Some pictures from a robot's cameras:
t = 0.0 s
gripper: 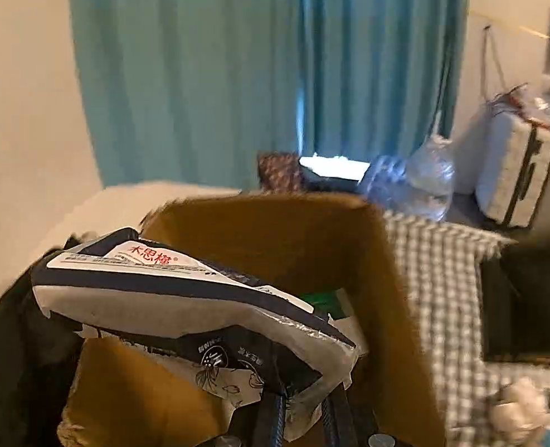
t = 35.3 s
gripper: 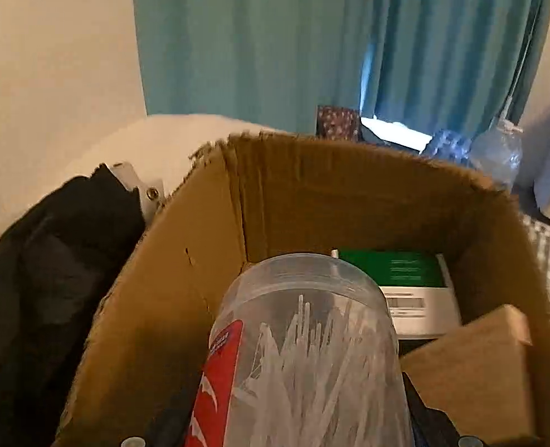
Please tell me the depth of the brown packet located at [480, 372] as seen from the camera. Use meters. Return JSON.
{"answer_m": 0.14}
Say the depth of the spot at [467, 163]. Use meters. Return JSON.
{"answer_m": 1.39}
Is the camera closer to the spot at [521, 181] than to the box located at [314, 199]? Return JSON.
{"answer": false}
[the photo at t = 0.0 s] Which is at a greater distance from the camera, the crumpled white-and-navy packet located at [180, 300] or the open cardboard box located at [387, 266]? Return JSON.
{"answer": "open cardboard box"}
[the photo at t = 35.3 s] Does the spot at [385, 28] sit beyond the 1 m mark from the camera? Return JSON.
{"answer": true}
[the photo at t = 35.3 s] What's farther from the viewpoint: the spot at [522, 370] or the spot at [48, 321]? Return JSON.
{"answer": "spot at [48, 321]"}
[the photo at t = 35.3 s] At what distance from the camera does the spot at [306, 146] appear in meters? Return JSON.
{"answer_m": 0.25}
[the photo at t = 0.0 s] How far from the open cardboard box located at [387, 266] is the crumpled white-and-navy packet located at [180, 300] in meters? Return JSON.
{"answer_m": 0.21}
